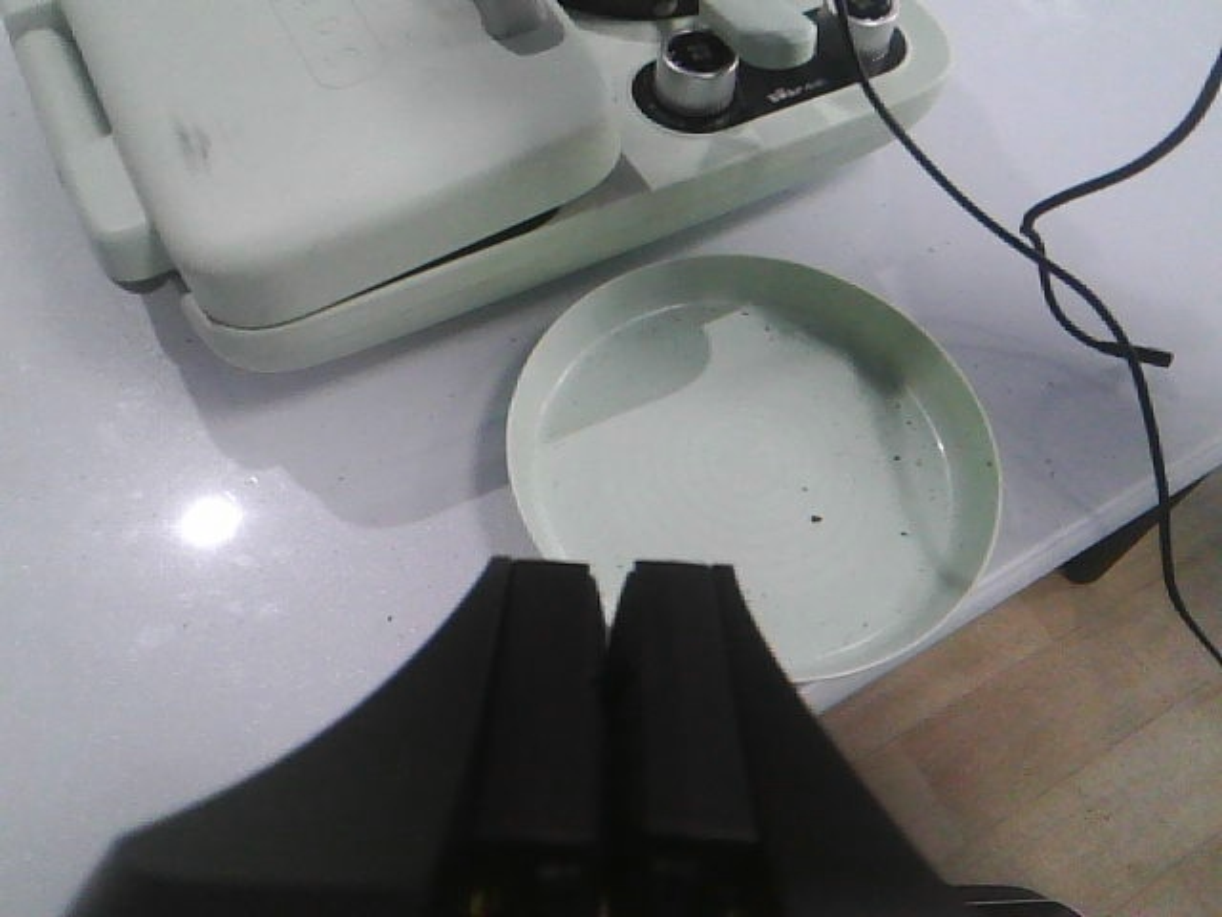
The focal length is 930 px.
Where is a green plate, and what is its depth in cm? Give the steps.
Pixel: (739, 411)
Edges: (525, 368), (991, 545)
Size in the image = √((991 - 525)² + (545 - 368)²) = 498 px
Actual size ≈ 18.4 cm
Depth = focal length × actual size / size in the image = 930 × 18.4 / 498 = 34.4 cm
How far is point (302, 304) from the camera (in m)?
0.318
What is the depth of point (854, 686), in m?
0.322
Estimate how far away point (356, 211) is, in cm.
30.8
